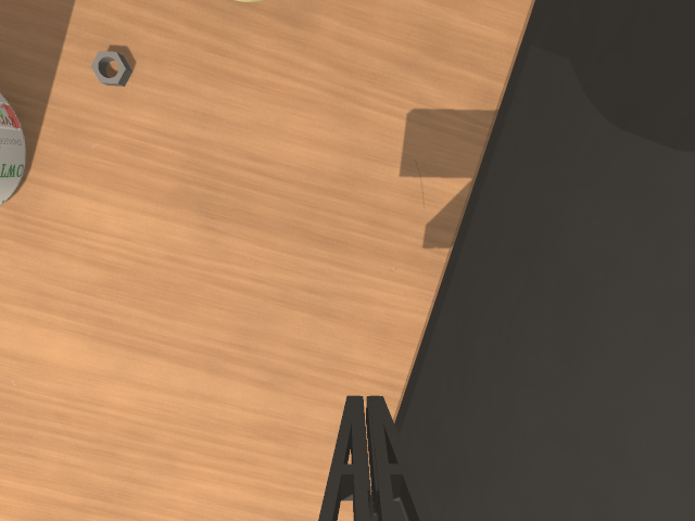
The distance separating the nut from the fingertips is 18.0 centimeters.
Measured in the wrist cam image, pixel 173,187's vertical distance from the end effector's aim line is 4.5 centimeters up.
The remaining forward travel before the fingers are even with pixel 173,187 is 9.7 centimeters.
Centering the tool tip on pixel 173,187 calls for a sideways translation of 8.4 centimeters left.
